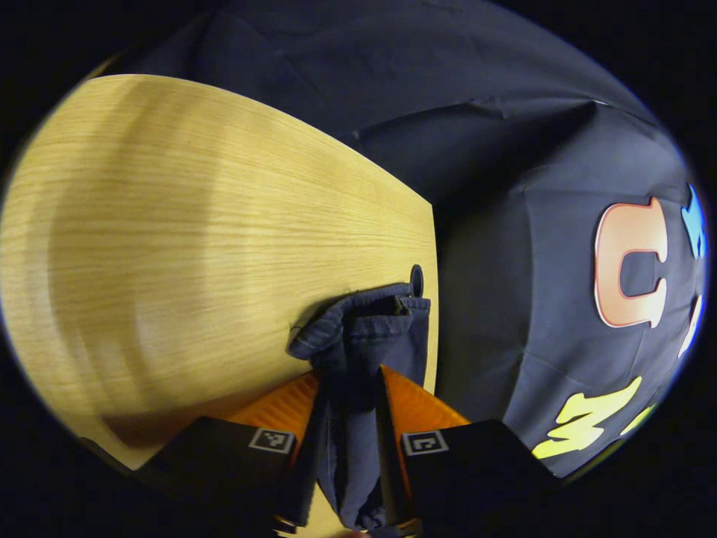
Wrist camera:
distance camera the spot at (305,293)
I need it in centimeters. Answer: It's about 13.6 cm away.
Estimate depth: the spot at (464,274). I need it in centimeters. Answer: Approximately 40.8 cm.
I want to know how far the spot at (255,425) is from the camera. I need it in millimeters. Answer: About 66 mm.
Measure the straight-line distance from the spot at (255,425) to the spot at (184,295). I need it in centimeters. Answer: Approximately 6.5 cm.
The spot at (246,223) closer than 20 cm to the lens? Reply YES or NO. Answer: YES.
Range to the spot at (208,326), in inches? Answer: It's 3.4 in away.
